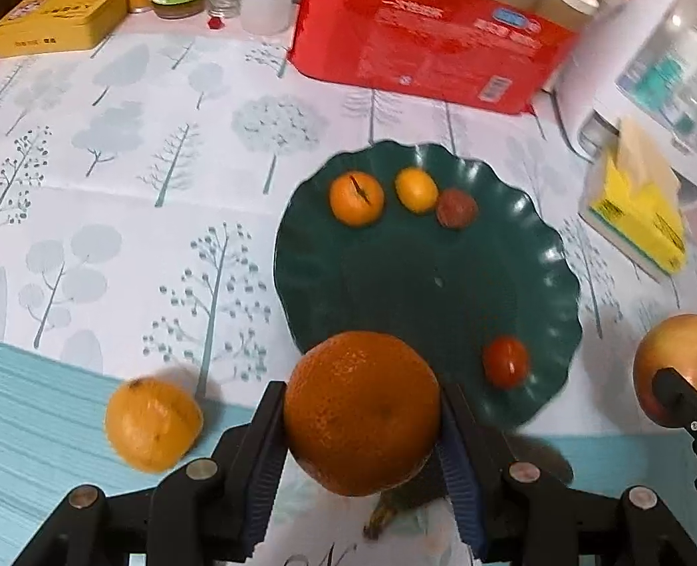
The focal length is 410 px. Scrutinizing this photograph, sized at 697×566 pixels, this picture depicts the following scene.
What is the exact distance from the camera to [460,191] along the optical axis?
0.314 m

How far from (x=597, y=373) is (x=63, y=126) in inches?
21.24

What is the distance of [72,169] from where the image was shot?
284mm

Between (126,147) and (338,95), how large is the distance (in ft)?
0.689

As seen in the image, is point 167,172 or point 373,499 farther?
point 167,172

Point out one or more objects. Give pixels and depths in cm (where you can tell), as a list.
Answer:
- white plastic caddy (684, 73)
- yellow tin (61, 20): 31.5 cm
- dark green scalloped plate (426, 292): 29.4 cm
- loose orange (153, 424): 18.0 cm
- small red tomato (505, 362): 25.5 cm
- yellow tissue box (634, 211): 33.9 cm

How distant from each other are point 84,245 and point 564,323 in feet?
1.224

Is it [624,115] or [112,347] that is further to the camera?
[624,115]

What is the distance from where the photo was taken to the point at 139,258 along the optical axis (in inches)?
10.41

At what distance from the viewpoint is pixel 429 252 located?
310 mm

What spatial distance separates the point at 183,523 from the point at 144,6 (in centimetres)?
58.3

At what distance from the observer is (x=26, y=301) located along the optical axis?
229mm

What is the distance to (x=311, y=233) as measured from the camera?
11.21 inches

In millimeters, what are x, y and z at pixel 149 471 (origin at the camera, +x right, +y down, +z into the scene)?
(-106, 100, 183)

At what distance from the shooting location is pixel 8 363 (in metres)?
0.207

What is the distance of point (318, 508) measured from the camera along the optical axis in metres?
0.219

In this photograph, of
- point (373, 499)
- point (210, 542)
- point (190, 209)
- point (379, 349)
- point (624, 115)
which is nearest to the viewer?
point (210, 542)

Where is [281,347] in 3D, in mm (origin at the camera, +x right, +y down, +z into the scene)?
(-43, 41, 259)
